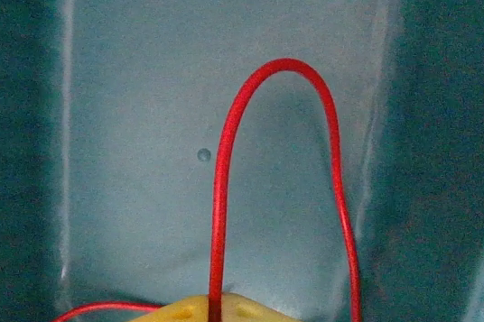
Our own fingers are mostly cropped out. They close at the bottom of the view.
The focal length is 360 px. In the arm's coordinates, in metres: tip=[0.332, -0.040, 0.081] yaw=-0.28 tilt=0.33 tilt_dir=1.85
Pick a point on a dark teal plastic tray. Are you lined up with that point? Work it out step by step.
Dark teal plastic tray: at (80, 87)
Where the gripper would land: (241, 237)
Error right in the image ~ -0.071 m
Error up in the image ~ 0.065 m
Image right, in the arm's axes = (cos(yaw), sin(yaw)) = (cos(-0.28), sin(-0.28)) = (0.961, -0.276)
Image up, in the arm's axes = (-sin(yaw), cos(yaw)) = (0.276, 0.961)
Move = error right * image right + error up * image up = -0.071 * (0.961, -0.276) + 0.065 * (0.276, 0.961) = (-0.050, 0.082) m
Target = tip + move = (0.332, -0.040) + (-0.050, 0.082) = (0.282, 0.042) m
Length of the move = sqrt((-0.050)**2 + 0.082**2) = 0.096 m
Lined up (within 0.02 m)? 0.096 >= 0.02, so no
